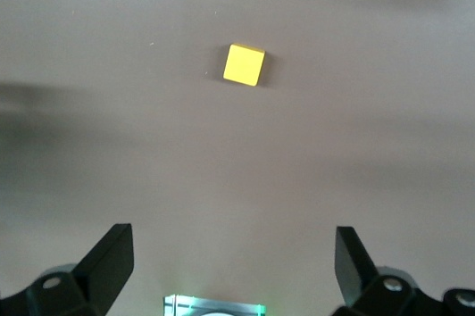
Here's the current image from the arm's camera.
Q1. State the up/down offset of the small bright yellow block at pixel (245, 59) from the gripper's pointing line in the gripper's own frame.
A1. Up by 92 mm.

Q2. tcp to the small bright yellow block at pixel (245, 59) along the approach axis, how far
A2. 343 mm.

